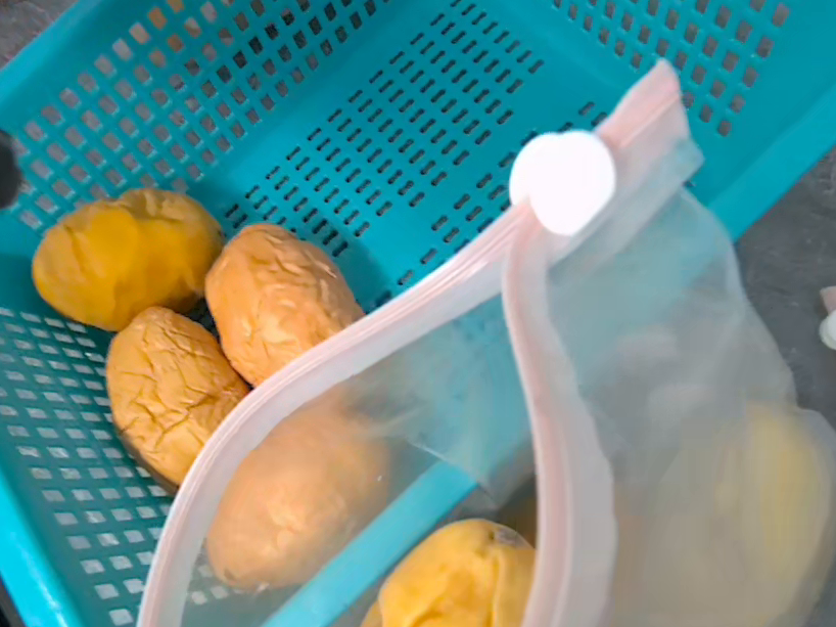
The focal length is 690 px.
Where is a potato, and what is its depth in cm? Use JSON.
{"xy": [279, 293], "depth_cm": 29.4}
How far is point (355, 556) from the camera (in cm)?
20.5
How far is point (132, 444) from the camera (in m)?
0.298
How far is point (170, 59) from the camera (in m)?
0.328
